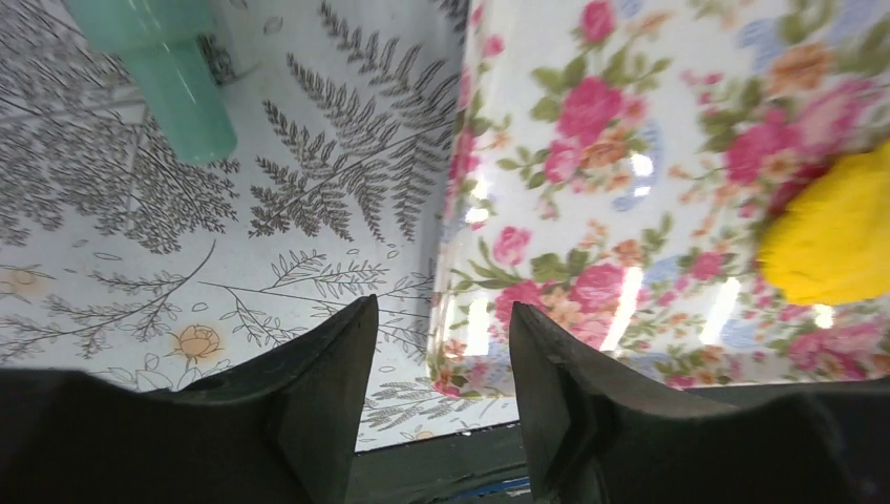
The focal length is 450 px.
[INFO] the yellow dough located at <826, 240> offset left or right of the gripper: Right 179 millimetres
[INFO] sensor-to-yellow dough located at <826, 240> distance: 208 millimetres
